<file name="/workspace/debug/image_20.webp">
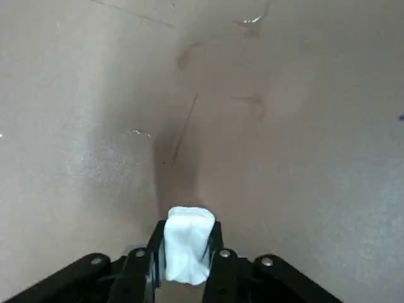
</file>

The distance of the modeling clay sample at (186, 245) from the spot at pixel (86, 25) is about 5.2 inches.
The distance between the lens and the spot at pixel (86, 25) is 5.2 inches.
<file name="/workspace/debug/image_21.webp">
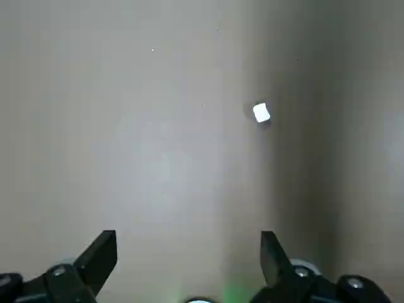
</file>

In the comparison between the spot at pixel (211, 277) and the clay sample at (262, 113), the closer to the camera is the clay sample at (262, 113).
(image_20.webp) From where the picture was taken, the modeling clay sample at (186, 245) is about 5.3 inches away.
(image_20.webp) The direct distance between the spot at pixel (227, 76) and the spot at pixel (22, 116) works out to 4.9 inches.
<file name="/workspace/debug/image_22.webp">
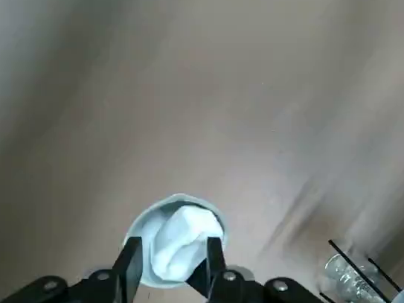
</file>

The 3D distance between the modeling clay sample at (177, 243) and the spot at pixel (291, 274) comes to 15.6 inches.
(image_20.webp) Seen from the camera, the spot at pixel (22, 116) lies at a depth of 5.8 inches.
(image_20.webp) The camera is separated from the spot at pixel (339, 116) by 5.4 inches.
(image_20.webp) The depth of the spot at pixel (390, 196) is 5.8 inches.
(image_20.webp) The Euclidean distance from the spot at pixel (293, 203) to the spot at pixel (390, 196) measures 2.3 inches.
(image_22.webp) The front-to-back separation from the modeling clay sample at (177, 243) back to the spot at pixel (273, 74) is 8.3 inches.
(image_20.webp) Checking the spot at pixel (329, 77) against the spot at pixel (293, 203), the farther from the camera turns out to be the spot at pixel (293, 203).
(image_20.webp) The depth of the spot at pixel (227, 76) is 5.3 inches.
